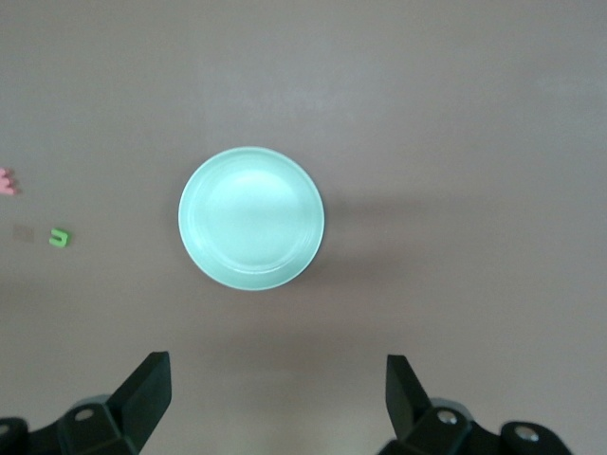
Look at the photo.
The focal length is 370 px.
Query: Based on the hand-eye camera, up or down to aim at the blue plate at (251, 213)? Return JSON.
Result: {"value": "up"}
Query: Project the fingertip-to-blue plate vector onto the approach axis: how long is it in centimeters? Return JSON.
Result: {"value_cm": 36.1}
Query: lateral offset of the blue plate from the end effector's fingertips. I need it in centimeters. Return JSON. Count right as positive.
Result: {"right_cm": -6.2}
